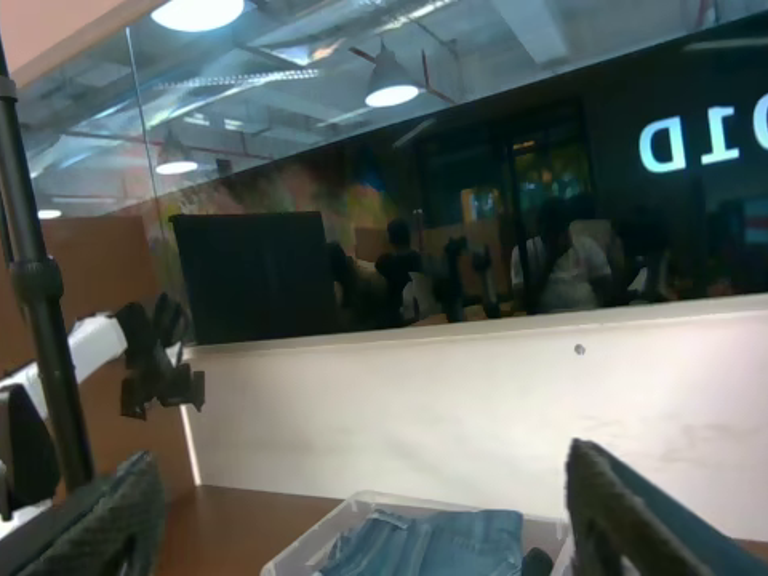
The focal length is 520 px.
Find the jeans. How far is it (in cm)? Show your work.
Position in the image: (428, 536)
Edges: (335, 542), (522, 542)
Size in the image = 522 - 335 = 187 px
Physical size ≈ 27.8 cm
Depth = focal length * physical size / size in the image = 520 * 27.8 / 187 = 77.3 cm
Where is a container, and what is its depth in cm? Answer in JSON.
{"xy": [317, 551], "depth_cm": 82.6}
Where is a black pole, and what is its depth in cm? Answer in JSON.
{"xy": [29, 255], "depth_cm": 35.2}
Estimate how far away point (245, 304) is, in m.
1.40
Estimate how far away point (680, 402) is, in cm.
85.1
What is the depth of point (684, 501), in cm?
87.1
